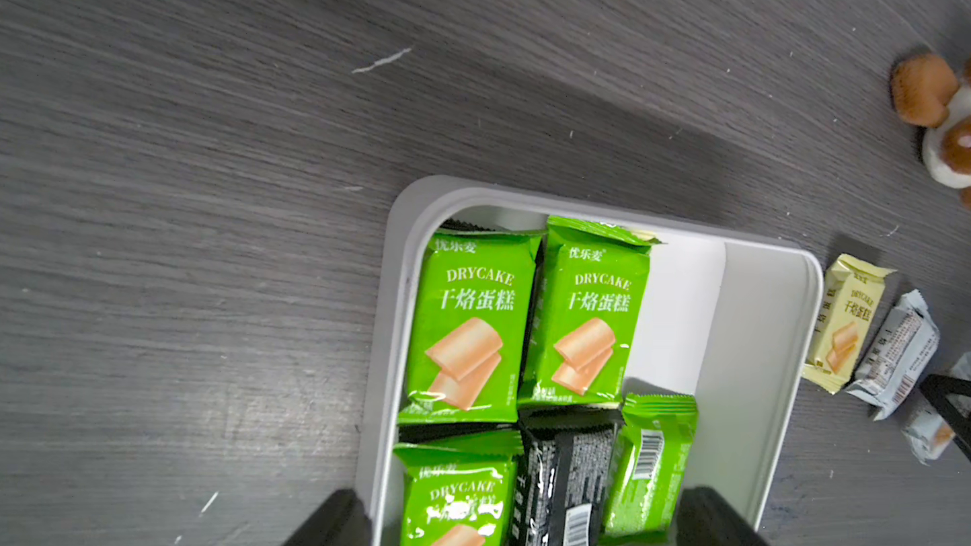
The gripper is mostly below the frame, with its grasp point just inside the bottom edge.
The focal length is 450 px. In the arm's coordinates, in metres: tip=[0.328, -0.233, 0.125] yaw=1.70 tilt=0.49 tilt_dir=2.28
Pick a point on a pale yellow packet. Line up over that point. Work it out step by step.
Pale yellow packet: pixel (854, 280)
Going straight down, the gripper lands at: (424, 376)
Offset right in the picture ≈ 0.277 m
Offset up in the picture ≈ 0.002 m
Picture right, in the arm's axes = (cos(yaw), sin(yaw)) = (cos(1.70), sin(1.70)) = (-0.129, 0.992)
Picture up, in the arm's axes = (-sin(yaw), cos(yaw)) = (-0.992, -0.129)
Move = offset right × picture right + offset up × picture up = 0.277 × (-0.129, 0.992) + 0.002 × (-0.992, -0.129) = (-0.038, 0.275) m
New position = tip + move = (0.328, -0.233) + (-0.038, 0.275) = (0.290, 0.042) m
Distance to move = √((-0.038)² + 0.275²) = 0.278 m
Already lined up (within 0.02 m)? 0.278 ≥ 0.02, so no
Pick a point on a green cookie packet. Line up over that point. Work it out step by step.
Green cookie packet: pixel (657, 434)
Going straight down, the gripper lands at: (424, 376)
Offset right in the picture ≈ 0.125 m
Offset up in the picture ≈ -0.061 m
Picture right, in the arm's axes = (cos(yaw), sin(yaw)) = (cos(1.70), sin(1.70)) = (-0.129, 0.992)
Picture up, in the arm's axes = (-sin(yaw), cos(yaw)) = (-0.992, -0.129)
Move = offset right × picture right + offset up × picture up = 0.125 × (-0.129, 0.992) + (-0.061) × (-0.992, -0.129) = (0.044, 0.132) m
New position = tip + move = (0.328, -0.233) + (0.044, 0.132) = (0.372, -0.101) m
Distance to move = √(0.044² + 0.132²) = 0.139 m
Already lined up (within 0.02 m)? 0.139 ≥ 0.02, so no
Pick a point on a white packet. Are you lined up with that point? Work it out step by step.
White packet: pixel (908, 338)
Going straight down, the gripper lands at: (424, 376)
Offset right in the picture ≈ 0.347 m
Offset up in the picture ≈ -0.044 m (measured in the arm's xy plane; from this camera angle, the point appears above the landing spot)
Picture right, in the arm's axes = (cos(yaw), sin(yaw)) = (cos(1.70), sin(1.70)) = (-0.129, 0.992)
Picture up, in the arm's axes = (-sin(yaw), cos(yaw)) = (-0.992, -0.129)
Move = offset right × picture right + offset up × picture up = 0.347 × (-0.129, 0.992) + (-0.044) × (-0.992, -0.129) = (-0.001, 0.350) m
New position = tip + move = (0.328, -0.233) + (-0.001, 0.350) = (0.327, 0.117) m
Distance to move = √((-0.001)² + 0.350²) = 0.350 m
Lined up (within 0.02 m)? 0.350 ≥ 0.02, so no
